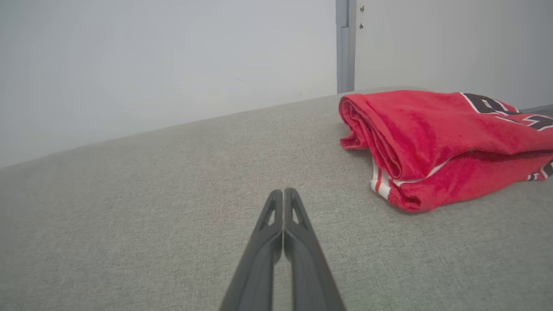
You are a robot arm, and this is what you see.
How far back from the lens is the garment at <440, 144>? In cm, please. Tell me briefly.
Depth: 20.0 centimetres.
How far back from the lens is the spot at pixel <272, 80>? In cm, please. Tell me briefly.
Depth: 61.2 centimetres.
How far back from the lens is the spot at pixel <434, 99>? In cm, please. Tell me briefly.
Depth: 26.0 centimetres.
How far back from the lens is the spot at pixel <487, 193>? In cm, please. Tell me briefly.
Depth: 19.6 centimetres.
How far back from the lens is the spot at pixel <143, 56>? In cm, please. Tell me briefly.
Depth: 53.3 centimetres.
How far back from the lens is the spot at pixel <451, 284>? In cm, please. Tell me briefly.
Depth: 14.8 centimetres.
